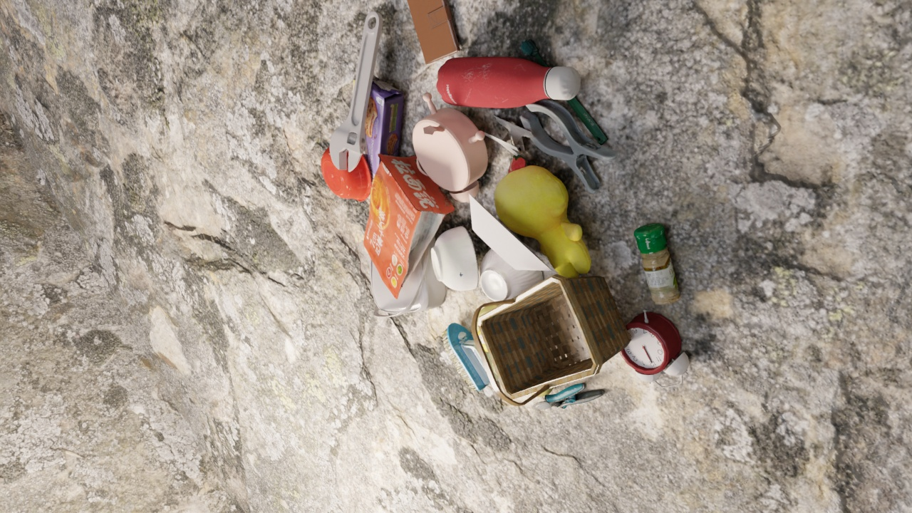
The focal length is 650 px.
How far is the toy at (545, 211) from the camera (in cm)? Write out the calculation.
Opposite edges: (498, 182), (591, 266)
Real size parallel to the image plane ~ 19.0 cm
Size in the image = sqrt((591 - 498)**2 + (266 - 182)**2) = 125 px
Distance from the camera = focal length * real size / size in the image = 650 * 19.0 / 125 = 98.8 cm
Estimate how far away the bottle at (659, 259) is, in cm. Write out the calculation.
Opposite edges: (648, 223), (668, 304)
Real size parallel to the image plane ~ 11.5 cm
Size in the image = sqrt((668 - 648)**2 + (304 - 223)**2) = 83 px
Distance from the camera = focal length * real size / size in the image = 650 * 11.5 / 83 = 90.1 cm
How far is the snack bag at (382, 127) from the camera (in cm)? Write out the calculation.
Opposite edges: (383, 82), (372, 176)
Real size parallel to the image plane ~ 17.5 cm
Size in the image = sqrt((383 - 372)**2 + (176 - 82)**2) = 95 px
Distance from the camera = focal length * real size / size in the image = 650 * 17.5 / 95 = 119.7 cm
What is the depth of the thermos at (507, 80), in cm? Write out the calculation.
Opposite edges: (436, 82), (580, 82)
Real size parallel to the image plane ~ 20.8 cm
Size in the image = 580 - 436 = 144 px
Distance from the camera = focal length * real size / size in the image = 650 * 20.8 / 144 = 93.9 cm
